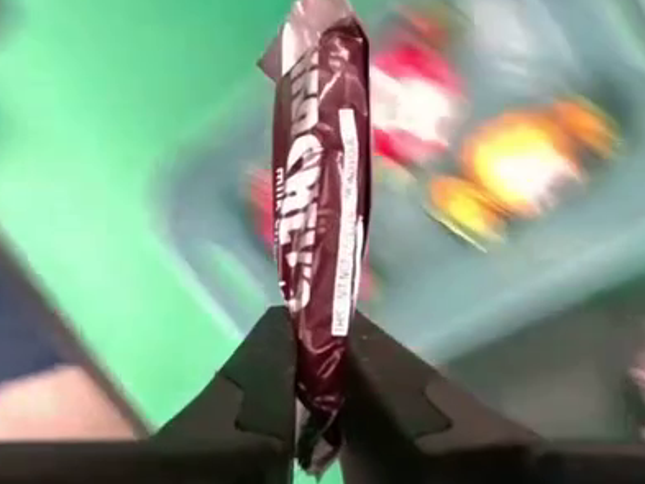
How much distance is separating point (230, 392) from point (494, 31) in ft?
0.557

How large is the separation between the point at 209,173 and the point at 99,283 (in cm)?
10.9

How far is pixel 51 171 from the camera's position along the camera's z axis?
0.811ft

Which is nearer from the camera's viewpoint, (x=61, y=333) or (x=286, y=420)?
(x=286, y=420)

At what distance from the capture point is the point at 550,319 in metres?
0.228

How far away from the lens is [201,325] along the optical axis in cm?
27.0

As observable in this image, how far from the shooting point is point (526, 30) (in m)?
0.190

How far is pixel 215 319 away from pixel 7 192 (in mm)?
125

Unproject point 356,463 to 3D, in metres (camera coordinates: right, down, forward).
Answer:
(0.005, 0.035, 0.084)

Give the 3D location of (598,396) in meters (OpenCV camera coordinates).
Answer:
(0.114, 0.064, 0.236)

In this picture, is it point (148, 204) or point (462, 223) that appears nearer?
point (462, 223)

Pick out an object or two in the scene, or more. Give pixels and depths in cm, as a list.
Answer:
- dark brown candy bar [325,192]: 8.4 cm

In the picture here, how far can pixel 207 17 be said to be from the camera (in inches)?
8.19

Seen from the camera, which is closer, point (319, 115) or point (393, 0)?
point (319, 115)

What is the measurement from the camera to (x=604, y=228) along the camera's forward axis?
19.1 centimetres

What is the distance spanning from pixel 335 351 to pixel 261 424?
2.4cm

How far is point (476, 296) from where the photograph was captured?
216mm

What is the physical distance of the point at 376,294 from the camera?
227 millimetres
